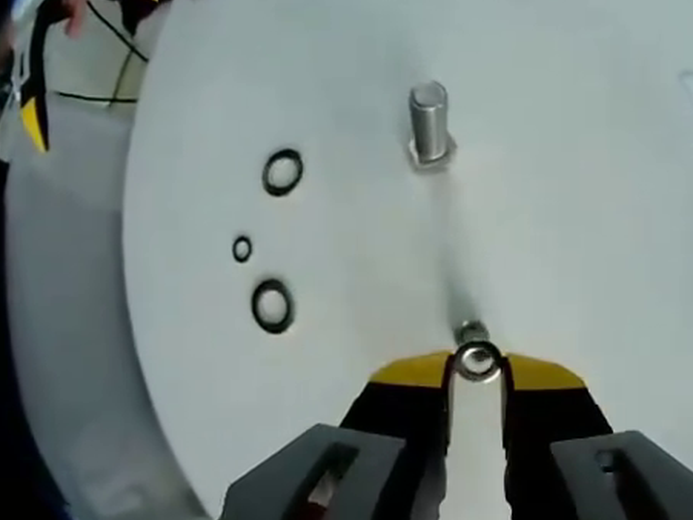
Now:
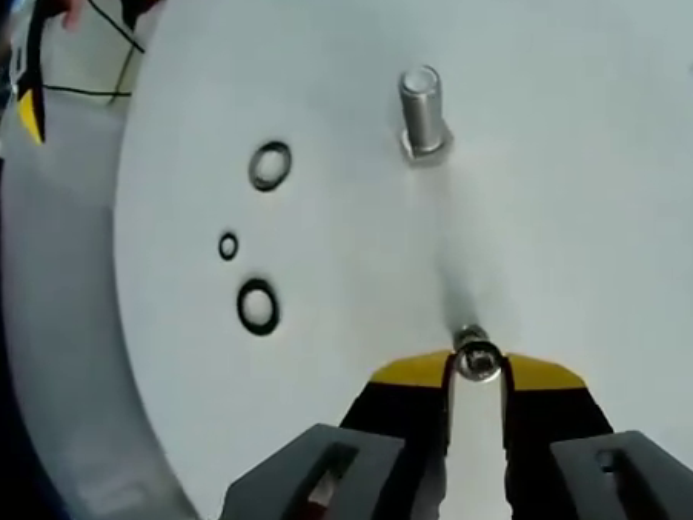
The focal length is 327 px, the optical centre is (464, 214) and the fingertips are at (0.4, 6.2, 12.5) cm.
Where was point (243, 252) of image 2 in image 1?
[256, 254]
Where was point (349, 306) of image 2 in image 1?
[359, 305]
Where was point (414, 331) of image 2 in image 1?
[415, 333]
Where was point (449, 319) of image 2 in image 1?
[451, 321]
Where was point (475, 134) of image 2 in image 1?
[475, 141]
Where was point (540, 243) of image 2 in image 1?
[535, 247]
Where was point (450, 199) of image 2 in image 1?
[453, 204]
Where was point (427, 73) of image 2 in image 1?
[436, 88]
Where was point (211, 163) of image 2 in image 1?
[222, 169]
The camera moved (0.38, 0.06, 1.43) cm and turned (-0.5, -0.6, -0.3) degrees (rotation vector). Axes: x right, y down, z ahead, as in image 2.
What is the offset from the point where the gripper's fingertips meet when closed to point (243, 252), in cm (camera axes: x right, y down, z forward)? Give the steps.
In image 1: (256, 254)
Lens distortion: too large to triangulate
Depth by eye ≈ 17.2 cm
Right of the camera ≈ -14.0 cm
Down from the camera ≈ 2.4 cm
Offset = (right, down, depth) - fingertips = (-14.0, 2.4, 17.2) - (0.4, 6.2, 12.5) = (-14.4, -3.8, 4.7) cm
Is that point where the fingertips would close? no
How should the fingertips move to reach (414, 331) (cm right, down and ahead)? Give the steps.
In image 1: (415, 333)
Lens distortion: small
Corrected for the turn = (415, 333) rotated by (0.5, 0.6, 0.3) degrees = (418, 329)
Disparity in x = 418 - 414 = 4 px, too small to triangulate
Depth by eye ≈ 17.0 cm
Right of the camera ≈ -2.8 cm
Down from the camera ≈ 6.4 cm
Offset = (right, down, depth) - fingertips = (-2.8, 6.4, 17.0) - (0.4, 6.2, 12.5) = (-3.2, 0.2, 4.5) cm
Is that point where the fingertips would close? no
